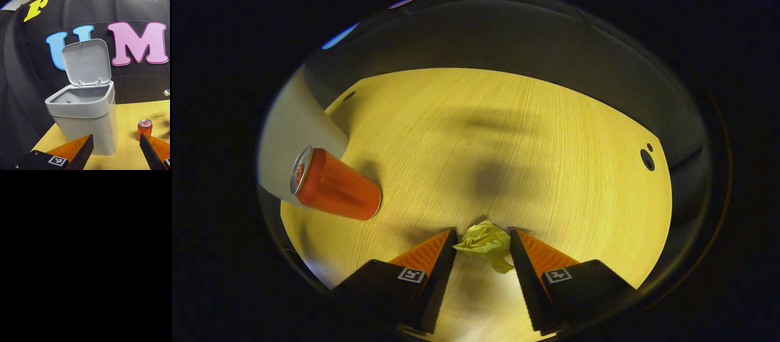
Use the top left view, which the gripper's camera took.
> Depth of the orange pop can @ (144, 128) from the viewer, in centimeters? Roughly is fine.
31
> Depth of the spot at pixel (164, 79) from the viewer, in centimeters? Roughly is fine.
53
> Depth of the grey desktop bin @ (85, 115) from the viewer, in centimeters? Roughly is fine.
26
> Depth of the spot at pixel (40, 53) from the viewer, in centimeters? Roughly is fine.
71
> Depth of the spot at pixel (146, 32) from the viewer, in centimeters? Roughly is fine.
45
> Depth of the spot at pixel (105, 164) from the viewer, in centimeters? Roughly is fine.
29
